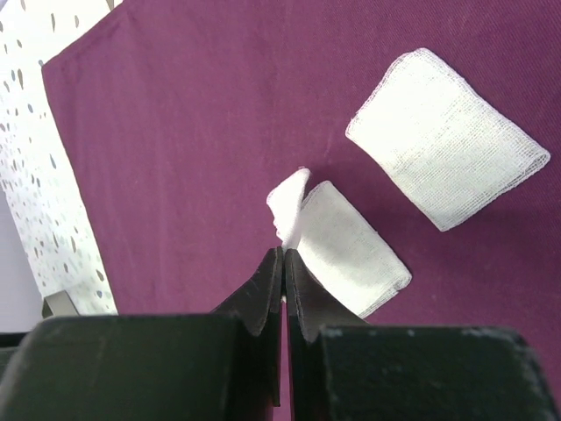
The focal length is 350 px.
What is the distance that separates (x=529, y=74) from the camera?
12.0 centimetres

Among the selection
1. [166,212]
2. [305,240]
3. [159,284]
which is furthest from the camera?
[159,284]

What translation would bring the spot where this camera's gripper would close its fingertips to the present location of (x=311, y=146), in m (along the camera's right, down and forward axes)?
(0.014, -0.055, 0.035)

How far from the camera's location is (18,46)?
39.0cm

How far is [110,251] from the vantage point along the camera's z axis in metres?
0.389

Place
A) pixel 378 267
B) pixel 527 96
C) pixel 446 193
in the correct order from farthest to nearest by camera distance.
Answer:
pixel 378 267 > pixel 446 193 > pixel 527 96

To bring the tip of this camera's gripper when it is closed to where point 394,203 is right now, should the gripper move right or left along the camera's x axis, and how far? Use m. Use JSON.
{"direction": "right", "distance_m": 0.053}

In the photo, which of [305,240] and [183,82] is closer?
[305,240]

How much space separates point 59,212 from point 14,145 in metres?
0.142

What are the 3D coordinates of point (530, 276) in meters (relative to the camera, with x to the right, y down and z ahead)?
(0.098, 0.024, 0.137)

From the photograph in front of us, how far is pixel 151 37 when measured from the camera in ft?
0.777

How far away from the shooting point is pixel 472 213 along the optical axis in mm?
144

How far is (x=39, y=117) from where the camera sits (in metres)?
0.413

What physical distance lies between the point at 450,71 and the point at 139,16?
0.213 metres

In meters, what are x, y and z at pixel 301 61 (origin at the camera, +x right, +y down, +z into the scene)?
(0.007, -0.078, 0.173)

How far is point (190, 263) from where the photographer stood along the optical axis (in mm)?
292

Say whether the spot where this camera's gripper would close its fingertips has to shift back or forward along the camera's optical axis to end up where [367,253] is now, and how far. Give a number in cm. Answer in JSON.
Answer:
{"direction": "forward", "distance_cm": 3.1}

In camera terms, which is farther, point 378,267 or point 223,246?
point 223,246

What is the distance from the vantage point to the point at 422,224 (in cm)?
15.9

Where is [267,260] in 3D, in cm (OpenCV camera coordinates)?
(-0.7, 1.6, 12.9)

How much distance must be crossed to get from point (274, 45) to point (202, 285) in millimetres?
197

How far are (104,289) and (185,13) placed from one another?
37.0 cm

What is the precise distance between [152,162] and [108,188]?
0.319 ft

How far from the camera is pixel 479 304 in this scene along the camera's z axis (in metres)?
0.153

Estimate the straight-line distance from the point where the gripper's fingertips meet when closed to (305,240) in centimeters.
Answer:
5.6

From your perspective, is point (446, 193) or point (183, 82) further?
point (183, 82)

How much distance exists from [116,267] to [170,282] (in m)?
0.111
